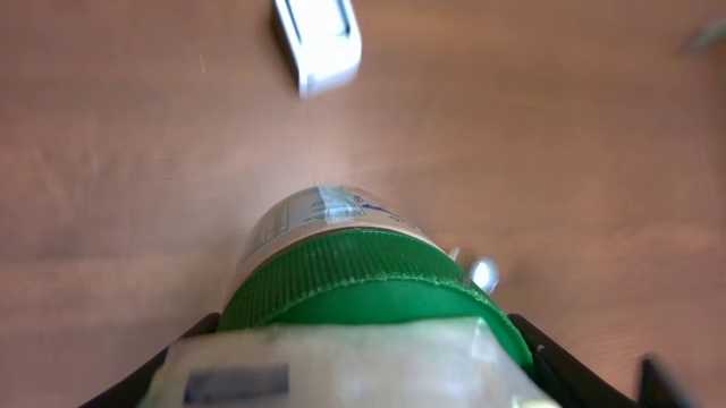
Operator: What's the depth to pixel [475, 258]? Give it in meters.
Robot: Maybe 0.562 m.
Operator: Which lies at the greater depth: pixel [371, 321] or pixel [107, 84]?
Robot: Pixel [107, 84] lies farther out.
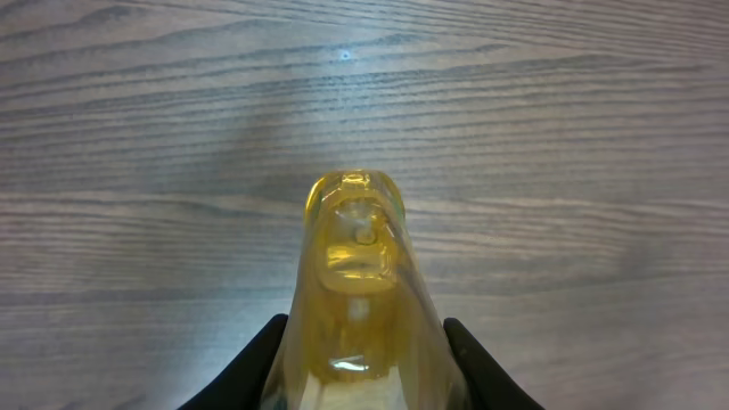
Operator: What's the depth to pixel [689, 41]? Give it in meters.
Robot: Maybe 0.308 m.
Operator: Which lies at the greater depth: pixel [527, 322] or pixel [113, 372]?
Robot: Pixel [527, 322] lies farther out.
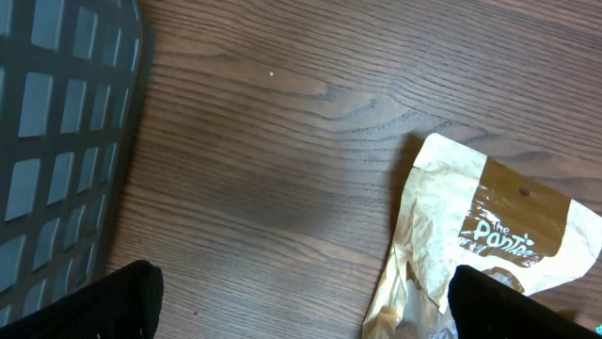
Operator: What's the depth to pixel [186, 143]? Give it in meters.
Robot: Maybe 0.245 m.
